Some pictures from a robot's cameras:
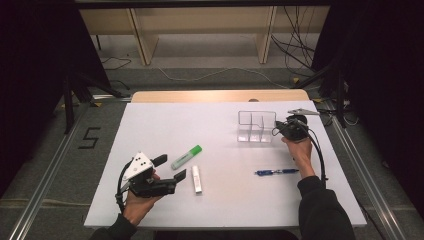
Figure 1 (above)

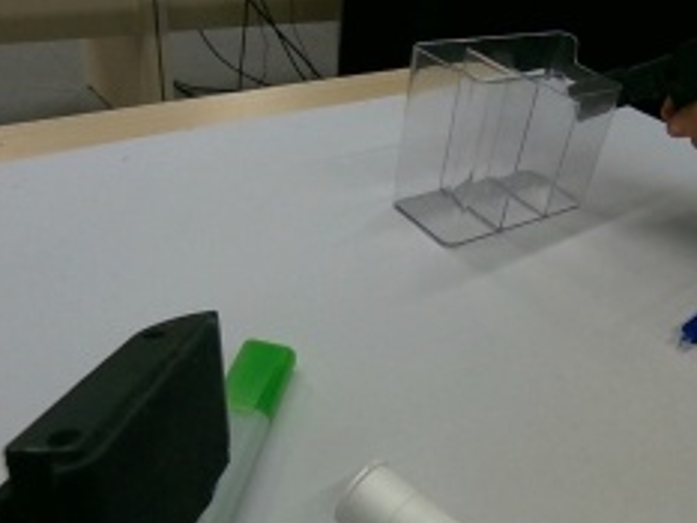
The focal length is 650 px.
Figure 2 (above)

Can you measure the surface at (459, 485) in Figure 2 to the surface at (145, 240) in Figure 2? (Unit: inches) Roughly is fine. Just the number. 8
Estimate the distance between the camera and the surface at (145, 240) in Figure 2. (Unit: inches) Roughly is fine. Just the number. 14
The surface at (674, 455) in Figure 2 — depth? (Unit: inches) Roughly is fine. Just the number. 10
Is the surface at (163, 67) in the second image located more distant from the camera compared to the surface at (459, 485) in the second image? Yes.
